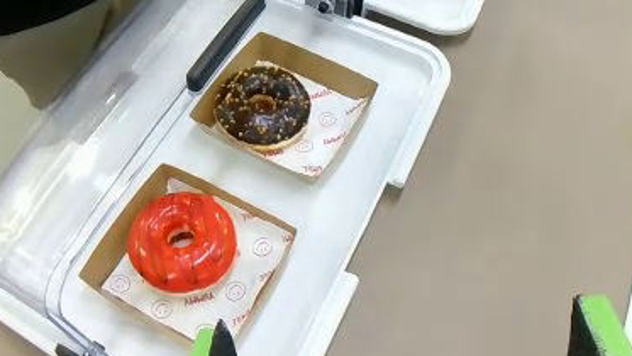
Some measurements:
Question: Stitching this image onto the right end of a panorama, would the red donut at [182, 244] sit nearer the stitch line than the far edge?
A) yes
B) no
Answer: A)

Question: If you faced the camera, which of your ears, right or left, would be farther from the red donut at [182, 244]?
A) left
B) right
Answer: A)

